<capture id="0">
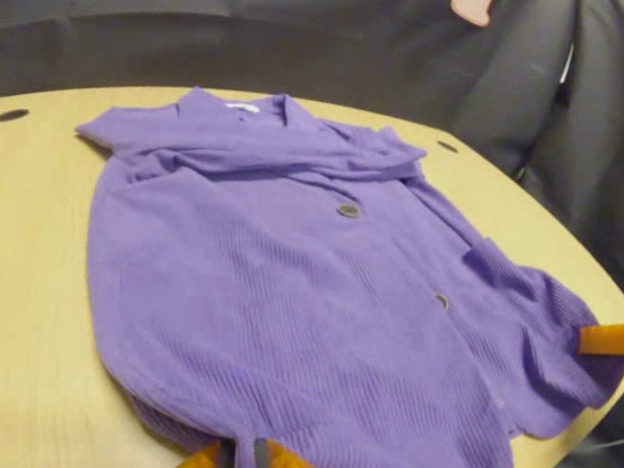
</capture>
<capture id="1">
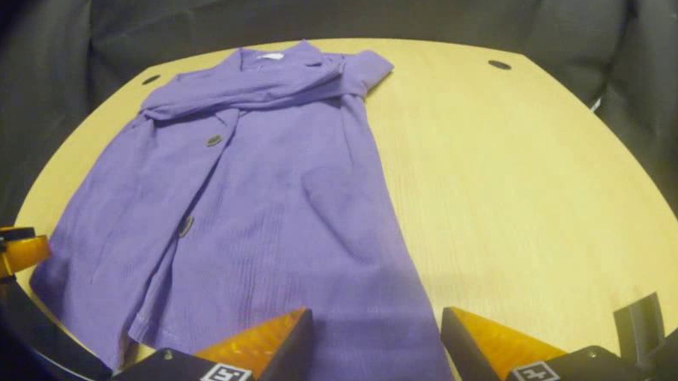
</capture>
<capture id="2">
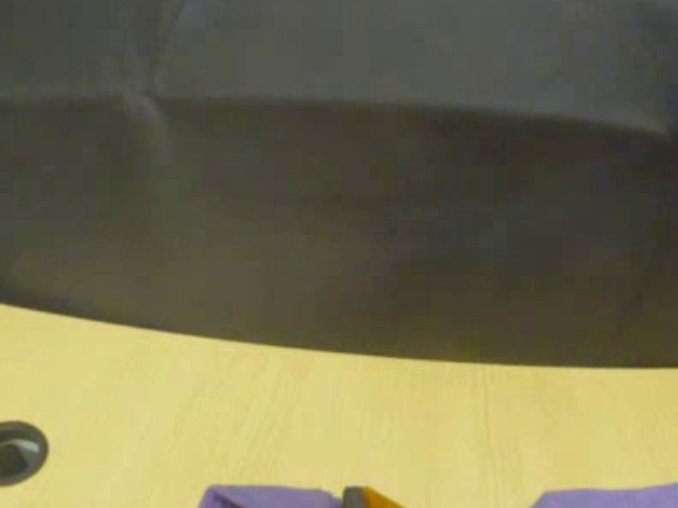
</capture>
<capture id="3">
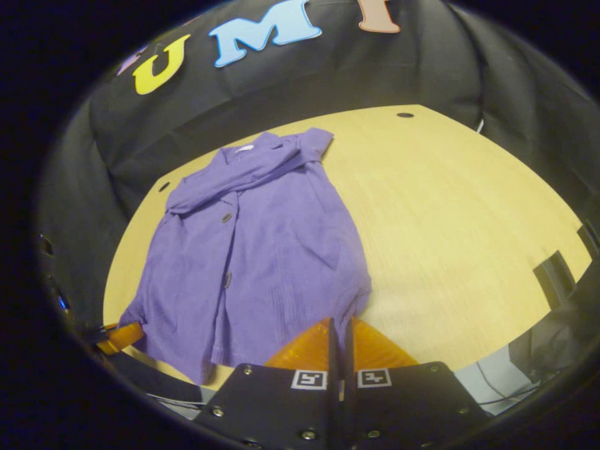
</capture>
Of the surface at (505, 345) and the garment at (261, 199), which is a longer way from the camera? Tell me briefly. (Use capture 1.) The garment at (261, 199) lies farther out.
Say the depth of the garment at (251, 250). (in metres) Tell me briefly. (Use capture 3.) It's roughly 0.258m from the lens.
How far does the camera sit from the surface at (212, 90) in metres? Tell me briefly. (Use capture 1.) That's 0.345m.
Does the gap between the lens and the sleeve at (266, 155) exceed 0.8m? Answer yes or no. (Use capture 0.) No.
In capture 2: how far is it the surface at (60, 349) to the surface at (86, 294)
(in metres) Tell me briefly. Roughly 0.094m.
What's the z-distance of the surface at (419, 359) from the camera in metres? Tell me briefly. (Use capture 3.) 0.121m.
